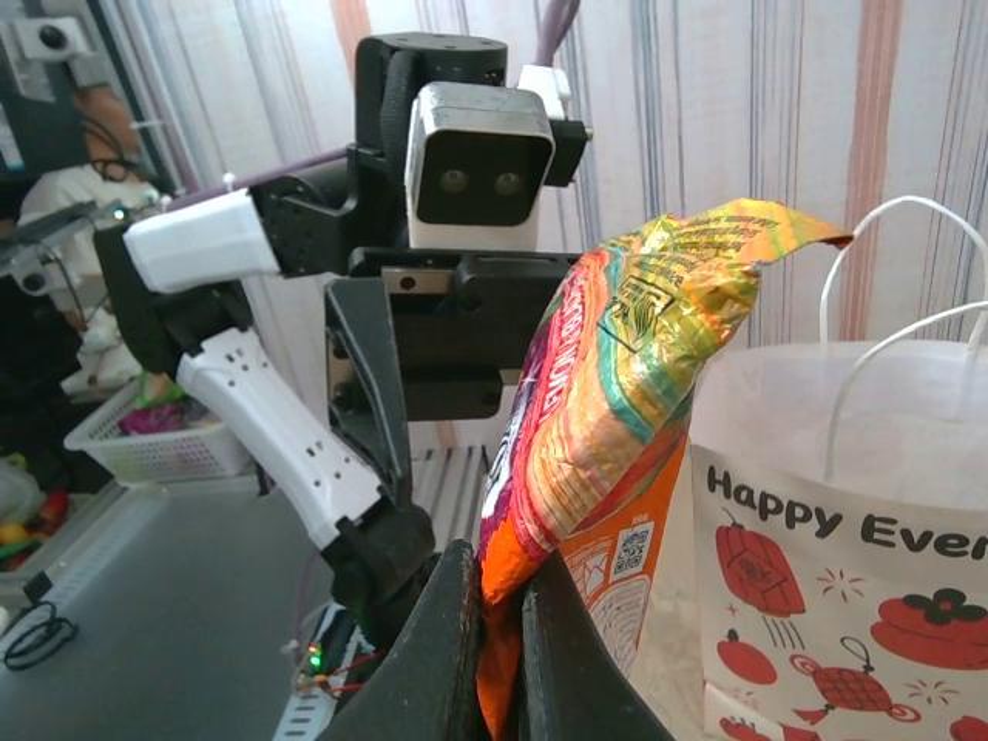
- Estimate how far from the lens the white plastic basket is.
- 33 inches
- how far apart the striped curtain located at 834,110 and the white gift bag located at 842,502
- 20 inches
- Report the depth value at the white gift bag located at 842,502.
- 11 inches
